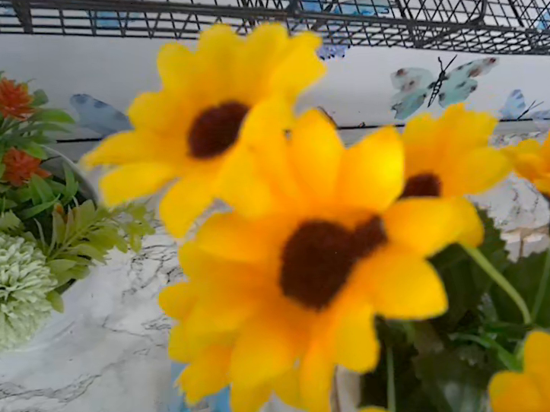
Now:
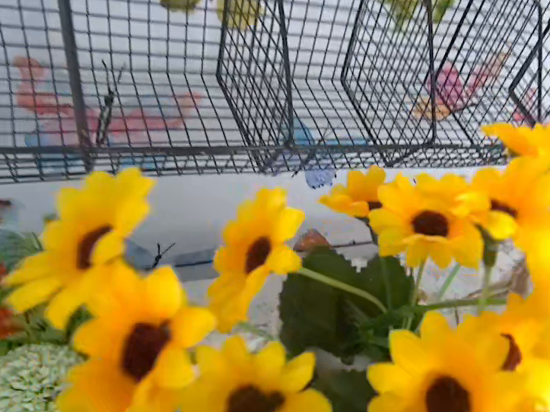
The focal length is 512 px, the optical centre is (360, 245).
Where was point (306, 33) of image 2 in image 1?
out of view
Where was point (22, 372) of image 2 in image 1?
out of view
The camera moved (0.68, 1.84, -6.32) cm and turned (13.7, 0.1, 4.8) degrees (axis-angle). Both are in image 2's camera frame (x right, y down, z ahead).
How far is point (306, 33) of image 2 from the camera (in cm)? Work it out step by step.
Match in image 1: out of view, so can't triangulate
Depth by eye ≈ 45.8 cm
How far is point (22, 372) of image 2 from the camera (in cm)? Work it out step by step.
Match in image 1: out of view, so can't triangulate
Depth by eye ≈ 32.6 cm
